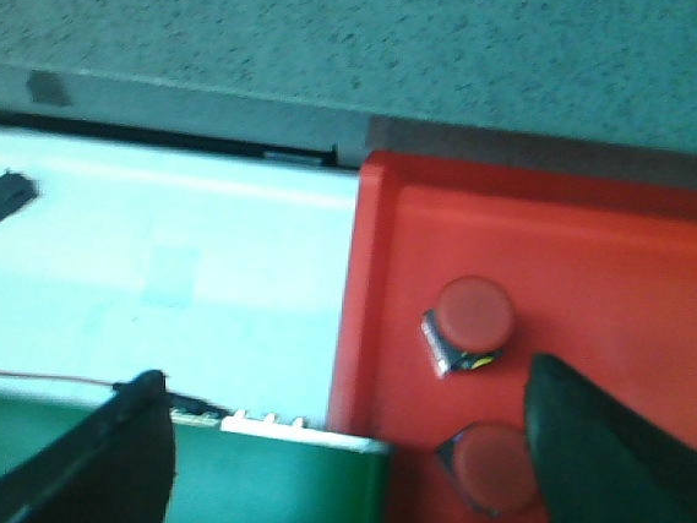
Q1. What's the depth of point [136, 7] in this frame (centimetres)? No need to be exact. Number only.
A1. 33

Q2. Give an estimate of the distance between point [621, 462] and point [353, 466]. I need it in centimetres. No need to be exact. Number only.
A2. 20

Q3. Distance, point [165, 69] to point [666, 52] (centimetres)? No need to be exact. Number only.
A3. 26

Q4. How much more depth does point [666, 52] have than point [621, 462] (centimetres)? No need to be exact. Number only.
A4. 22

